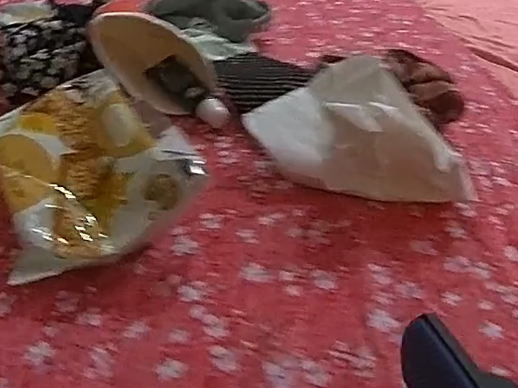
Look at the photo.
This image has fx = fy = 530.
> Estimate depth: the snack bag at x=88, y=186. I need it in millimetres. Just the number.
244
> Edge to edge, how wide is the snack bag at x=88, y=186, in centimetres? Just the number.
8.4
